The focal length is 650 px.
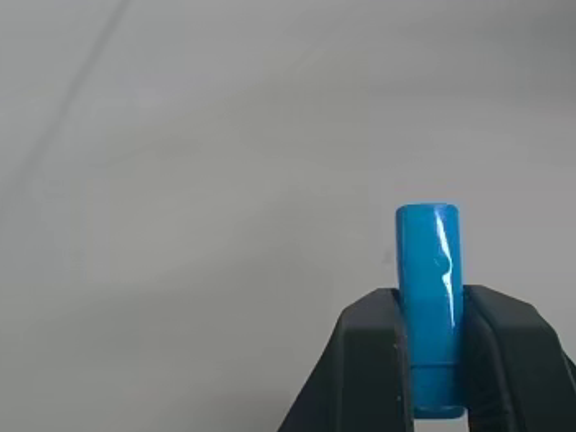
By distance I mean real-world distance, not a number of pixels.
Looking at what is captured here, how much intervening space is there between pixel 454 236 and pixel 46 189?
0.14m

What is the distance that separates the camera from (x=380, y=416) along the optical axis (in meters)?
0.07

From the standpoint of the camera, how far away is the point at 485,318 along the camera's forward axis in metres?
0.08

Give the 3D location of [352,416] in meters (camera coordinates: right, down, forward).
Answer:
(0.007, 0.021, 0.065)

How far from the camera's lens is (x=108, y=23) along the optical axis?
0.24 meters

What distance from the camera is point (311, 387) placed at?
73 mm

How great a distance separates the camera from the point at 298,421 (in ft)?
0.22

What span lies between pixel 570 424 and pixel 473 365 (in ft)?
0.06

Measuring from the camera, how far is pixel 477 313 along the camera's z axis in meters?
0.08

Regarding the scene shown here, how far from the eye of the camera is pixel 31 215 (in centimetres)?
19.2

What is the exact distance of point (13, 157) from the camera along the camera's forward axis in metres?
0.21

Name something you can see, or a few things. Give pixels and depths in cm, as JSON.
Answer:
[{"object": "cap", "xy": [427, 293], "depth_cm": 8.9}]

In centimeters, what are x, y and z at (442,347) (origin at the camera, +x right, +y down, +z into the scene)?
(2.1, 1.8, 8.7)
